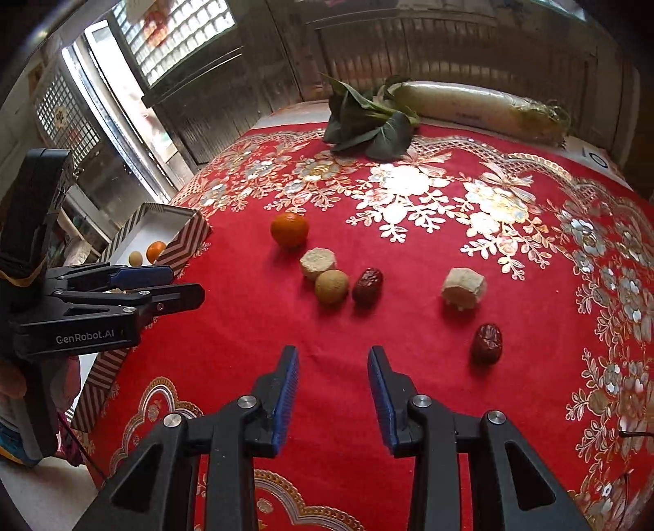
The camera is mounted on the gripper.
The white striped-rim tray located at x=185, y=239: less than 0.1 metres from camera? Nope
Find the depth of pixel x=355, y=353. 0.166 metres
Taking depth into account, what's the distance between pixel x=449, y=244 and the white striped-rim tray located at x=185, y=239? 0.275 metres
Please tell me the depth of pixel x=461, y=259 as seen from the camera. 0.181 metres
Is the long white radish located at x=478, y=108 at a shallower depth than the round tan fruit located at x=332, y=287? Nope
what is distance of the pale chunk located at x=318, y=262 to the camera 0.196 metres
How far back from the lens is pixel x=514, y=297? 0.153 metres
